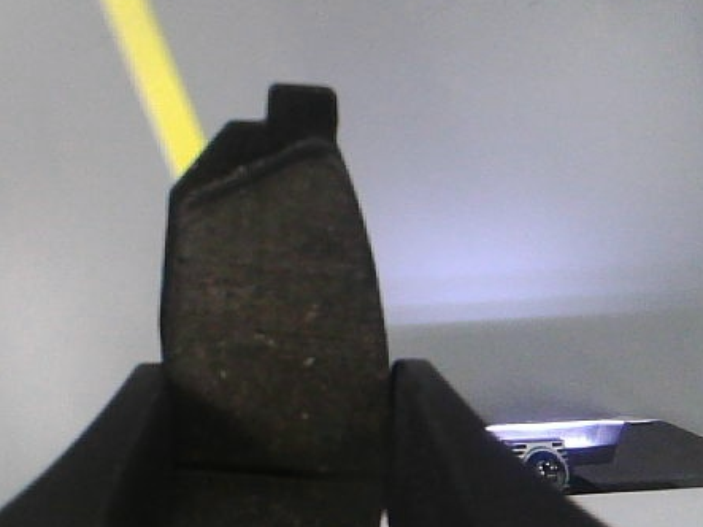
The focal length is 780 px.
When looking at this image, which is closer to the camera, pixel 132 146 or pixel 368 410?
pixel 368 410

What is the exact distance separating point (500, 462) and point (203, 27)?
112.5 cm

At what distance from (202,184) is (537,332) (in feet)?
3.344

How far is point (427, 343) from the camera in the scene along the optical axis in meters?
1.084

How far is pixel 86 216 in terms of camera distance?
1071mm

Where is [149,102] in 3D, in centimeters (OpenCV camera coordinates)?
(-29.1, -23.3, 110.6)

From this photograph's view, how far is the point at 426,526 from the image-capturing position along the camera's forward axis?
103 millimetres

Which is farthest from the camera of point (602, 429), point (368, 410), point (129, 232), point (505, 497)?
point (129, 232)

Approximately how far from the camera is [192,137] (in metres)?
1.101

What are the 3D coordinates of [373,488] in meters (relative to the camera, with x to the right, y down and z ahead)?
(0.003, 0.033, 0.119)

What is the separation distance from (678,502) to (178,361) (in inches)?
31.31

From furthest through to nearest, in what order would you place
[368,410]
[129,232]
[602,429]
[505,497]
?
[129,232]
[602,429]
[368,410]
[505,497]

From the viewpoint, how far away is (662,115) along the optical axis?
3.814 ft

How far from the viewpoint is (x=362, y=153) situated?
44.17 inches

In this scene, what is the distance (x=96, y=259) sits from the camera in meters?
1.063

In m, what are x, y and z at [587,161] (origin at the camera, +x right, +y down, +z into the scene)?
(0.335, -0.147, 1.143)

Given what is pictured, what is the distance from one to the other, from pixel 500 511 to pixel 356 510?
3.6 centimetres

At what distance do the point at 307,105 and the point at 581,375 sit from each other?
40.25 inches

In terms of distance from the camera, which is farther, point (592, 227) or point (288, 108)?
point (592, 227)

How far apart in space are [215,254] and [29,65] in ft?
3.657

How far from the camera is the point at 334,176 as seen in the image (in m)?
0.124

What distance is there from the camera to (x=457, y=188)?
44.23 inches
